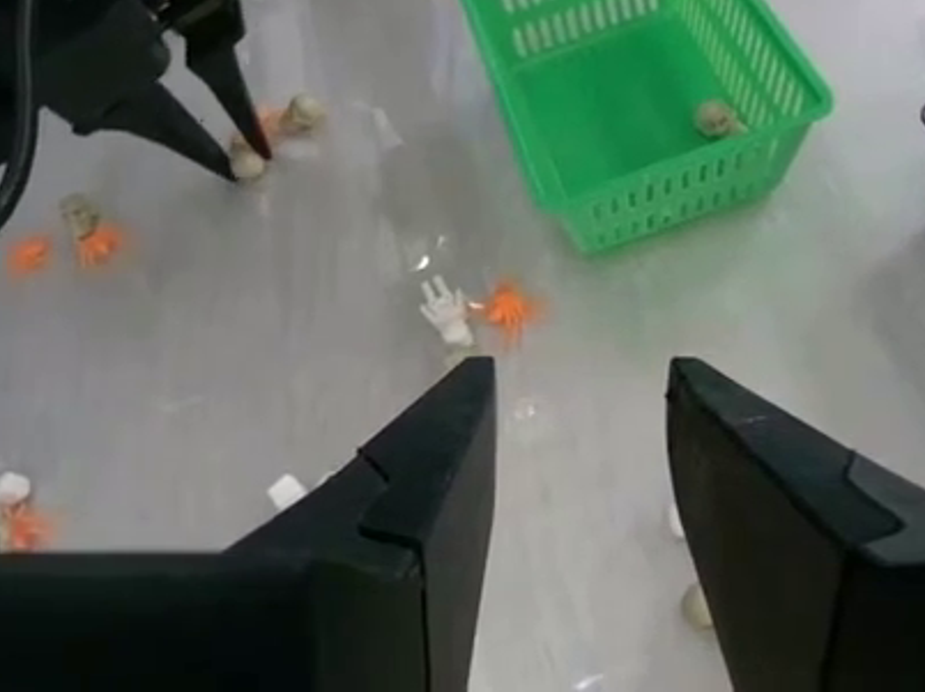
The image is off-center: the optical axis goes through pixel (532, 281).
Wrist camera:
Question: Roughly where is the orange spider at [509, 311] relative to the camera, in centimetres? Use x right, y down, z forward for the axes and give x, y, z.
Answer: (-0.7, 1.5, 31.2)

